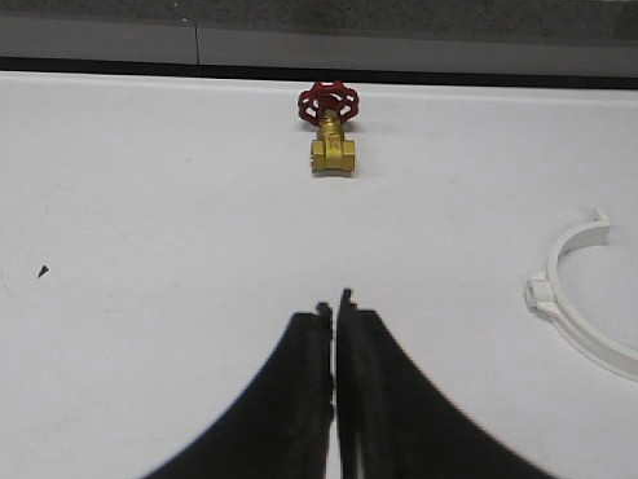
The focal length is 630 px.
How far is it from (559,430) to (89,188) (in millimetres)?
358

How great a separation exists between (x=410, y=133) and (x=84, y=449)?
0.35 m

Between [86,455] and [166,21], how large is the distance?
363 mm

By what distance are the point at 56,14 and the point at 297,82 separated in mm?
213

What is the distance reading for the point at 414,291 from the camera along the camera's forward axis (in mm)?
431

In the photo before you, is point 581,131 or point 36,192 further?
point 581,131

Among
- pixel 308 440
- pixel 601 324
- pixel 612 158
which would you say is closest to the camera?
pixel 308 440

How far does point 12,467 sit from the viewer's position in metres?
0.34

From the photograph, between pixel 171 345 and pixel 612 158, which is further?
pixel 612 158

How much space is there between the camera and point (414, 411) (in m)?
0.09

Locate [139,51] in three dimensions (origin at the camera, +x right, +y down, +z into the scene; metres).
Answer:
(-0.162, -0.170, 0.570)

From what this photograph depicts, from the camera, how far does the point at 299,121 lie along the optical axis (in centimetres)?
55.1

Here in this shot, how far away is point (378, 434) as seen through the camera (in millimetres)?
79

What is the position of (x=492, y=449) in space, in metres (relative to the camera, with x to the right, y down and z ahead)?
(0.020, 0.024, 0.075)

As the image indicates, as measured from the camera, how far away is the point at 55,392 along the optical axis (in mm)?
365

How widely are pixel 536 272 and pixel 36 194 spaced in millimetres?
365

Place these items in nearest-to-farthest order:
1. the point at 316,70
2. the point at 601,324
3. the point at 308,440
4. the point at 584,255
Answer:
1. the point at 308,440
2. the point at 601,324
3. the point at 584,255
4. the point at 316,70

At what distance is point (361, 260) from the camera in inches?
17.58

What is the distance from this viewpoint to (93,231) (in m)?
0.45

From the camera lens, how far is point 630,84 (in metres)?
0.62

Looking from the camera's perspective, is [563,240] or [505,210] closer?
[563,240]

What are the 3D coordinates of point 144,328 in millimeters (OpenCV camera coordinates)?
(-107, 54, 397)

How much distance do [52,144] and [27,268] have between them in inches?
5.09
